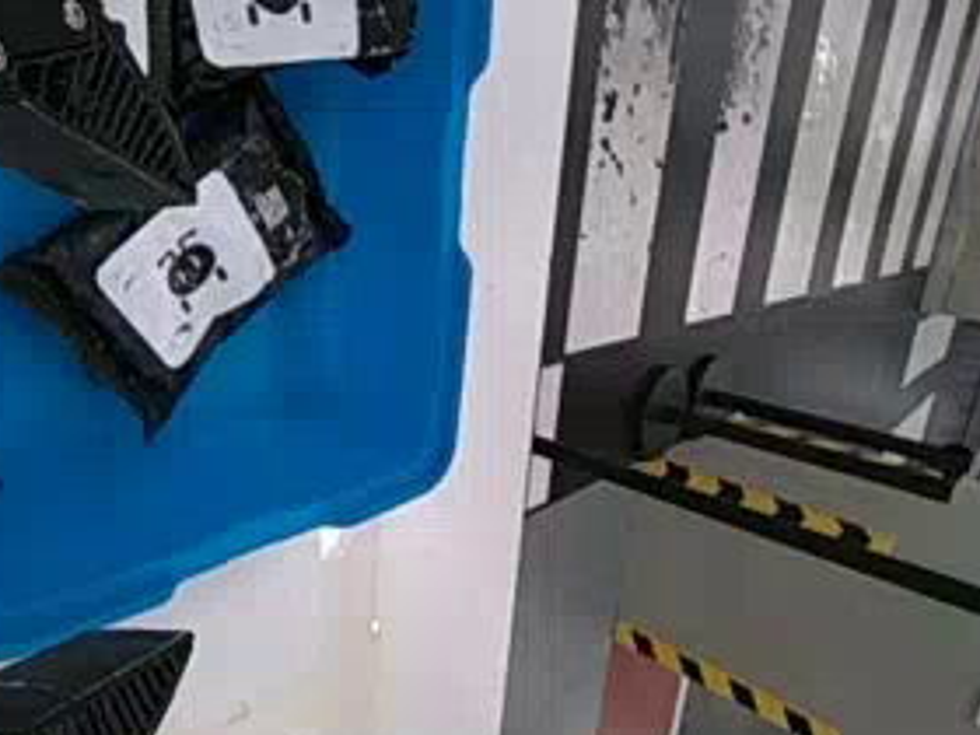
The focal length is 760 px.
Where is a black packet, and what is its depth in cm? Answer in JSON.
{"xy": [148, 285], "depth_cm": 29.4}
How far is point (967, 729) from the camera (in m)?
2.077
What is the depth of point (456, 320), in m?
0.373
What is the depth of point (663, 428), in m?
2.590
